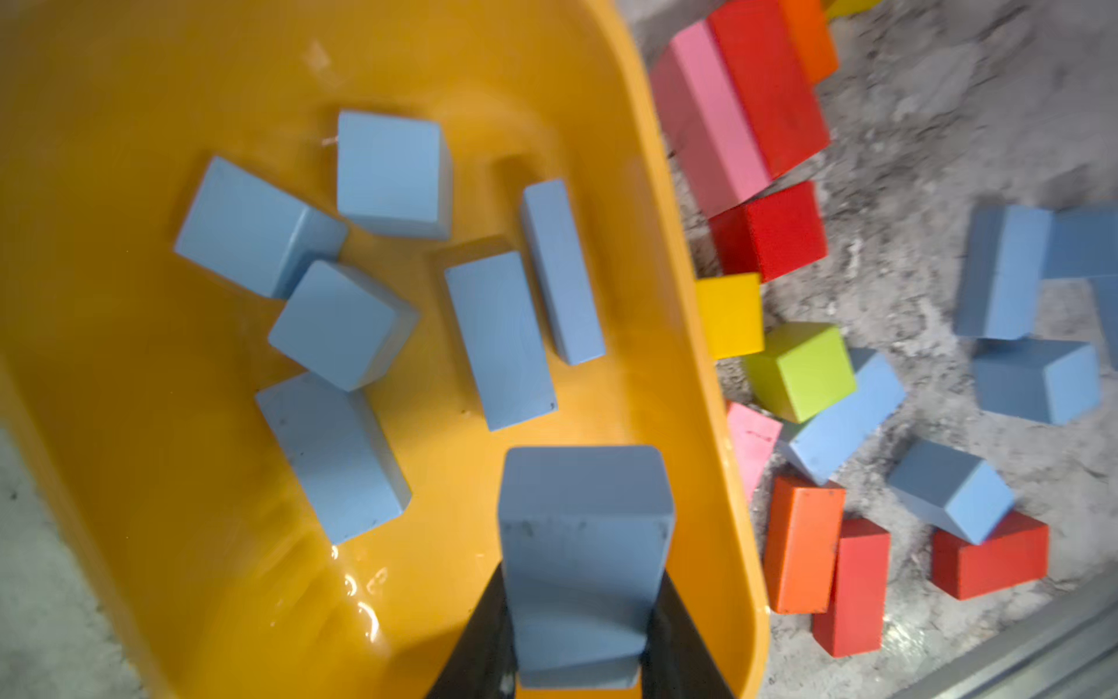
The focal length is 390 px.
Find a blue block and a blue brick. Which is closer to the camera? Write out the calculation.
Blue block: at (250, 234), depth ~ 11.6 cm
Blue brick: at (491, 297), depth ~ 14.3 cm
Depths: 11.6 < 14.3
Closer to the camera: blue block
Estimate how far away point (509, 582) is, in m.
0.065
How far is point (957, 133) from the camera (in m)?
0.188
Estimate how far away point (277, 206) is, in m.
0.116
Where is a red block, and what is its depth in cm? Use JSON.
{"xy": [848, 627], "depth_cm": 19.3}
